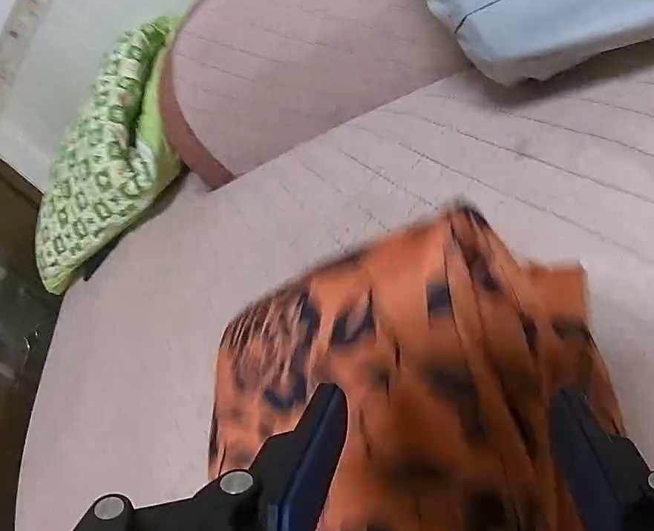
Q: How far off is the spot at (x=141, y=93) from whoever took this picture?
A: About 27.6 inches.
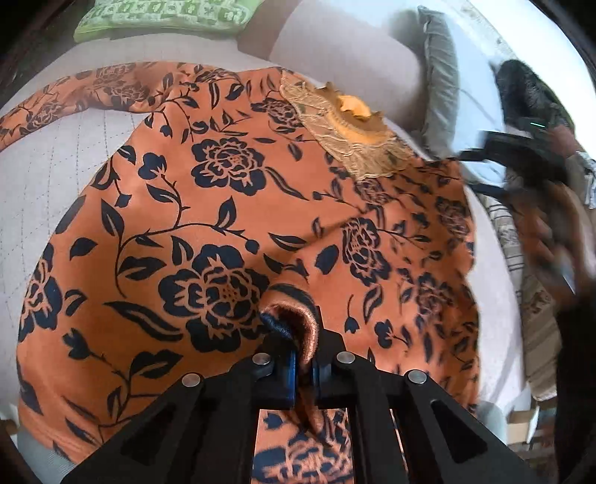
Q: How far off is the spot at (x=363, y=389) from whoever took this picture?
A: About 2.4 inches.
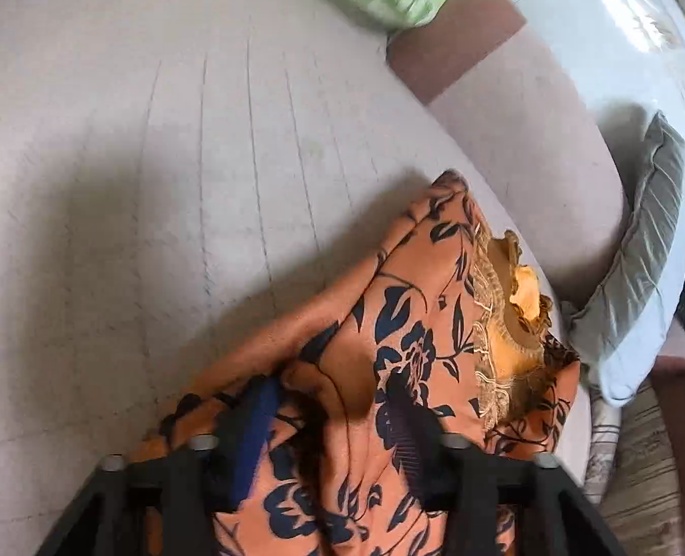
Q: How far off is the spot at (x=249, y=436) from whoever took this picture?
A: About 2.8 inches.
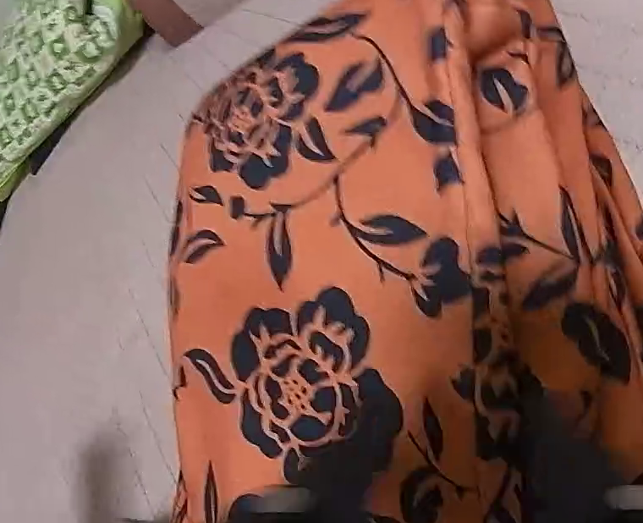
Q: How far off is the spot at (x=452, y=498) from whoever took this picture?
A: About 4.5 inches.
